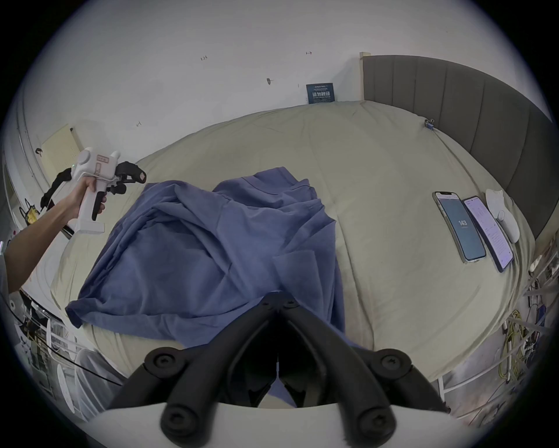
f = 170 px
From the surface at (x=172, y=338), how far is the surface at (x=359, y=121)? Write numbers in words. Sixty-nine centimetres.
How much distance lies between the surface at (x=242, y=347) and the surface at (x=232, y=169), point to point? Write numbers in words. Thirty-seven centimetres.
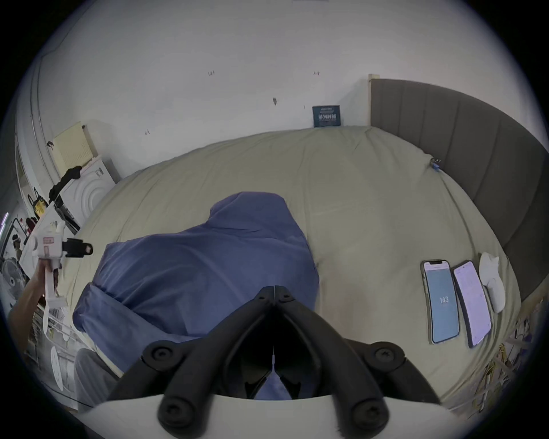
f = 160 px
From the surface at (x=175, y=128), how far is the surface at (x=359, y=322)? Write numbers in words. One hundred twenty-seven centimetres.
How much distance lies between the surface at (x=398, y=264) and the surface at (x=316, y=78), point to point? Write numbers in words. One hundred four centimetres.
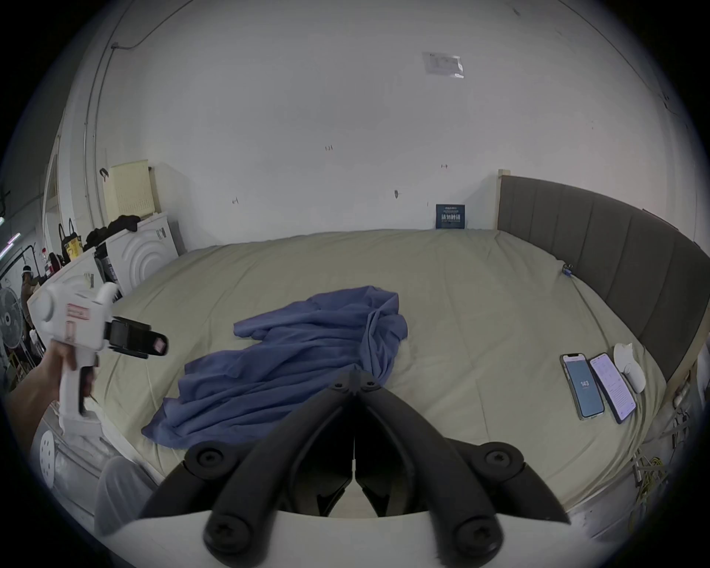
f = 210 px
From the surface at (x=470, y=210), how far is the surface at (x=326, y=171)? Write numbers in words. Eighty-four centimetres.
How much distance lies between the surface at (x=437, y=289) and the surface at (x=411, y=358), point to point? Write numbers in words. Twenty-three centimetres.
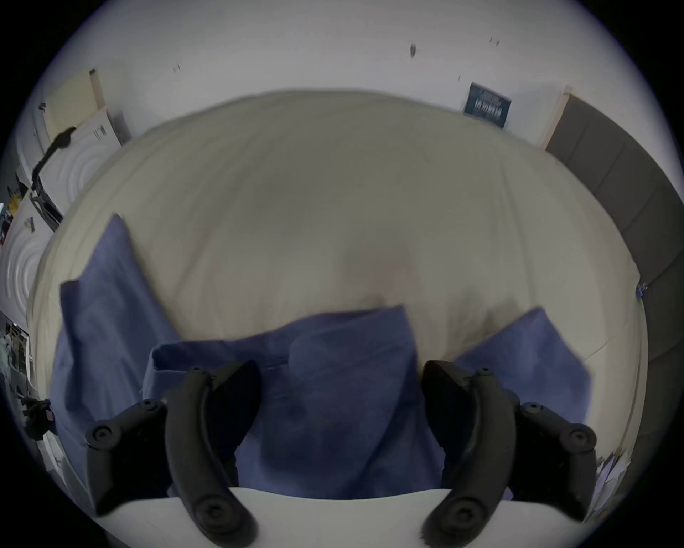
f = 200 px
From the surface at (x=219, y=354), how far is the surface at (x=354, y=382)? Write numbers in words. Seven centimetres.
How much distance lies between the surface at (x=484, y=355) and the surface at (x=397, y=330), point to point? Write numbers in words. Five centimetres.
